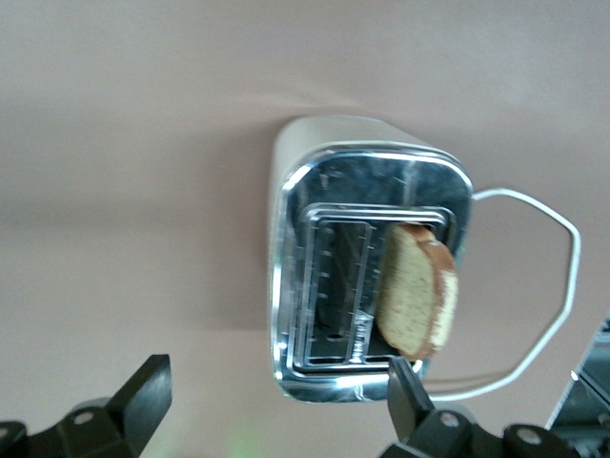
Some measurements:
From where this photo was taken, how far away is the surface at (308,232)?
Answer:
27.5 cm
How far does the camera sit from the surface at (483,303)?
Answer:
55.9 cm
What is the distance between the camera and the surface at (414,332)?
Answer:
28.7 cm
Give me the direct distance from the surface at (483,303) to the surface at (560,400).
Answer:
31.0 cm
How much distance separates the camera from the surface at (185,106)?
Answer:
39.7 cm
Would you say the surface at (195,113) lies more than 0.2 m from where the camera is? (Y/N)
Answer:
Y
